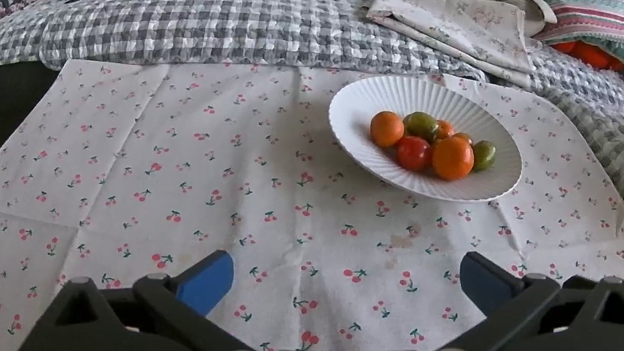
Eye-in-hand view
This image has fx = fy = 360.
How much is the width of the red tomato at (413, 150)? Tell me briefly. Maybe 1.4 inches.
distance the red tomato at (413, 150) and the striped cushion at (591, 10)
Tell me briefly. ~24.8 inches
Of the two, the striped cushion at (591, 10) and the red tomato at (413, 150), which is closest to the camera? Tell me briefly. The red tomato.
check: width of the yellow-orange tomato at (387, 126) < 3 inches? Yep.
